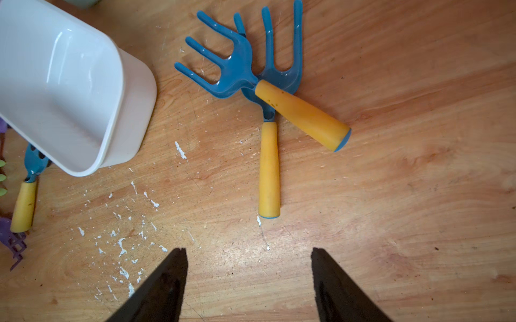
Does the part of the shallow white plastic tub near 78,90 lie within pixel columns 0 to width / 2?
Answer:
Yes.
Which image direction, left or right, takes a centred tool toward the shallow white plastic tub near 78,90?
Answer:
Left.
